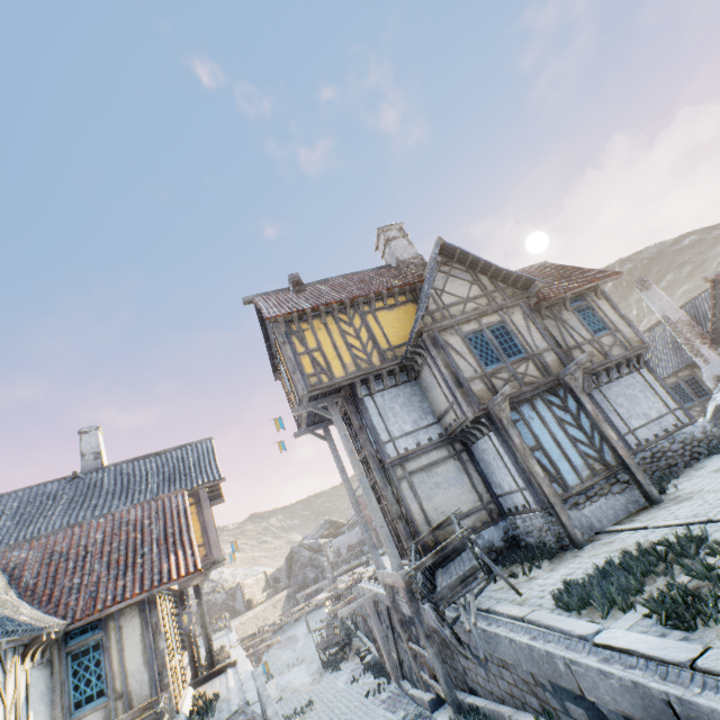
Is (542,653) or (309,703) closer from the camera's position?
(542,653)

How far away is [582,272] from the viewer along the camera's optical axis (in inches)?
614

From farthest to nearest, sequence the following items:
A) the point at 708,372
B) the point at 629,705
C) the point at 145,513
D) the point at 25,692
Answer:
the point at 708,372, the point at 145,513, the point at 25,692, the point at 629,705

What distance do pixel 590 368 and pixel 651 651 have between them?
34.9ft

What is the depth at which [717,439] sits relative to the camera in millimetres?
12414

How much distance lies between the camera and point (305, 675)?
2119 cm

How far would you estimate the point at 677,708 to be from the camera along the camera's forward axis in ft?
10.8

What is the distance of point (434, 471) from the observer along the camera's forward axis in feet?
39.0

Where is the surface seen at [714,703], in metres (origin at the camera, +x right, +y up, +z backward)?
(2.98, -2.89, -3.03)

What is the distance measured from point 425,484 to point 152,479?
42.9 ft

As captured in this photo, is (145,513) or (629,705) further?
(145,513)

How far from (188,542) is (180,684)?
4.06 m

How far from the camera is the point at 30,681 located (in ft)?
25.5

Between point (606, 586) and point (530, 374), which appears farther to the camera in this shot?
point (530, 374)

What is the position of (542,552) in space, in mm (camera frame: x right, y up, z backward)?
(4800, -5066, -9453)

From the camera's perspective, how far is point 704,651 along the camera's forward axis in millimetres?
3568

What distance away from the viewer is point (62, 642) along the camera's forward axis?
899cm

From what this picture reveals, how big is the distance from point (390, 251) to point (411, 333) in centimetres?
760

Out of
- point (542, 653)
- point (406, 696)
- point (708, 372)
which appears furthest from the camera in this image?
point (708, 372)

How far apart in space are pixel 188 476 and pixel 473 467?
13.1 meters

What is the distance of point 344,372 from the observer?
12.5 meters

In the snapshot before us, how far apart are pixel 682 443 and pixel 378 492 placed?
10563mm

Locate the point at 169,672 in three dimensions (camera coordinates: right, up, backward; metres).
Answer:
(-4.99, -8.17, -9.42)
